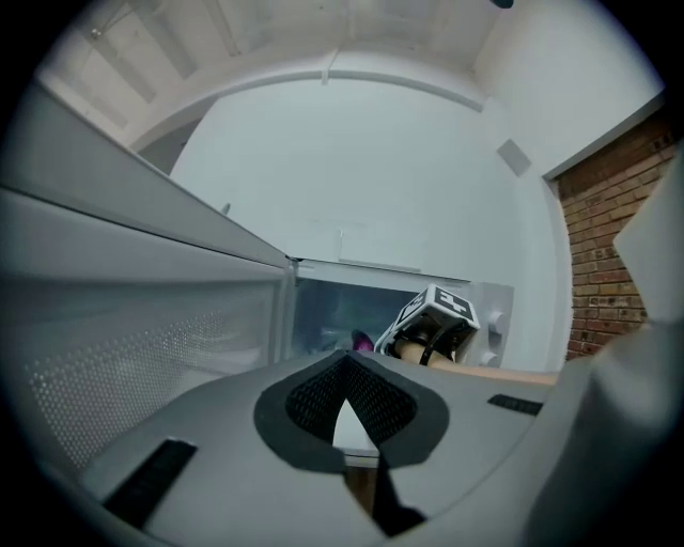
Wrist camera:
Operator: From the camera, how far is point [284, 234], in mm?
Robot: roughly 625 mm
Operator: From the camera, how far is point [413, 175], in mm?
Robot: roughly 644 mm
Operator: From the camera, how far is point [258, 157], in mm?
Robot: roughly 674 mm
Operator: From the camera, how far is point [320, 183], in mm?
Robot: roughly 649 mm
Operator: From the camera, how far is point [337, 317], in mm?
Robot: roughly 508 mm
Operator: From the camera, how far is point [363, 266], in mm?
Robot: roughly 266 mm
